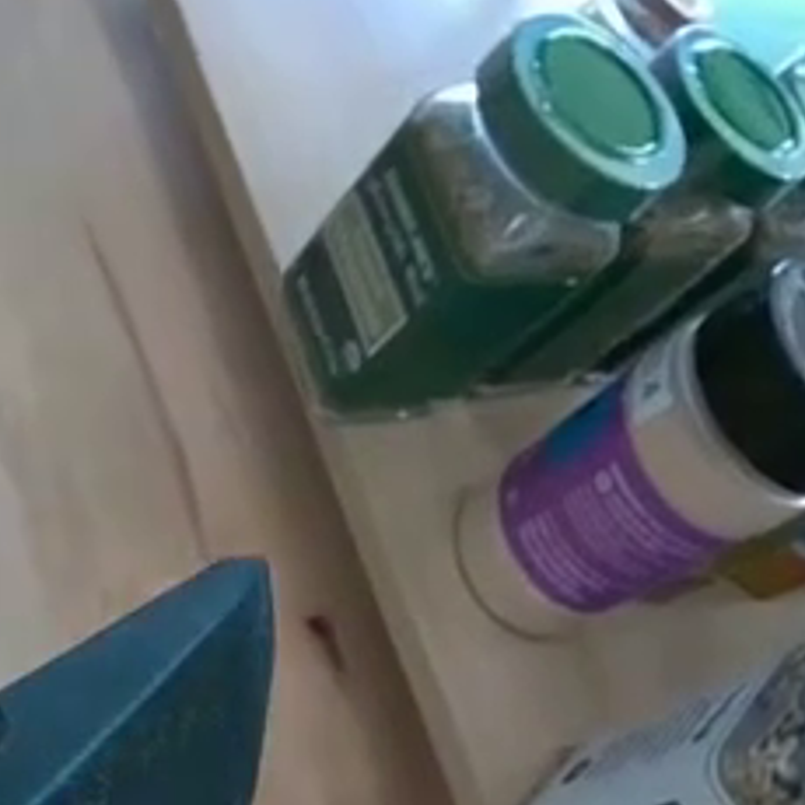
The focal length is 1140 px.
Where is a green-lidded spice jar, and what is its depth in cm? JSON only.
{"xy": [747, 131], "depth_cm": 25.9}
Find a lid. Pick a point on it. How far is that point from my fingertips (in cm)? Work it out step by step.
Where the fingertips would meet: pixel (578, 605), depth ≈ 10.9 cm
Lid: pixel (575, 110), depth ≈ 22.4 cm
Ahead = object depth − fingertip depth = 22.4 − 10.9 = 11.5 cm
Right of the fingertips ≈ 1.1 cm
Down from the fingertips ≈ -7.8 cm
Straight-line distance = √(ahead² + right² + down²) = √(11.5² + 1.1² + (-7.8)²) = 13.9 cm
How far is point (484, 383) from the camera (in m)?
0.314
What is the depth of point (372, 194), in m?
0.255
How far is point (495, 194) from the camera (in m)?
0.230
